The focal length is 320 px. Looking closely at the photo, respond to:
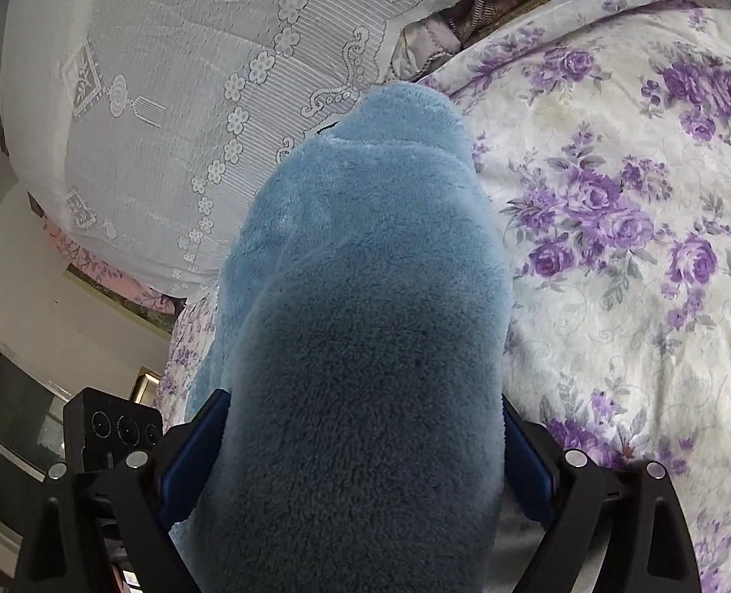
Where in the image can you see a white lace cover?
(173,104)

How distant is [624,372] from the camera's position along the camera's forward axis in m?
0.07

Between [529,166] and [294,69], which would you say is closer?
[529,166]

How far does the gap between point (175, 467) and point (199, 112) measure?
1.896ft

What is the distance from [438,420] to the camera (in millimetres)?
71

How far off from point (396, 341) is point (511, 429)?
46mm

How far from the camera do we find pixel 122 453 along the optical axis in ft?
0.50

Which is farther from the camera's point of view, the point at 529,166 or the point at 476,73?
the point at 476,73

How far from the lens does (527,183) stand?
13.3 cm

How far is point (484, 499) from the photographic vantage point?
65 mm

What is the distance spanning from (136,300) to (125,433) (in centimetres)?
159.0

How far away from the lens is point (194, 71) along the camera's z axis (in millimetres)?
374

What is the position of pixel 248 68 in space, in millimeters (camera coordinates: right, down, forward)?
(-172, -346, 372)

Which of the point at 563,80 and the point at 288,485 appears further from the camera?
the point at 563,80

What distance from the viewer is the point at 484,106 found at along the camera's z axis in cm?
16.2

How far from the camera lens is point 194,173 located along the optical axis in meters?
0.55

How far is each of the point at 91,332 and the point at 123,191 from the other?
4.100 ft

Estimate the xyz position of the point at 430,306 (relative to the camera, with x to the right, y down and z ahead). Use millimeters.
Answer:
(17, 3, 84)
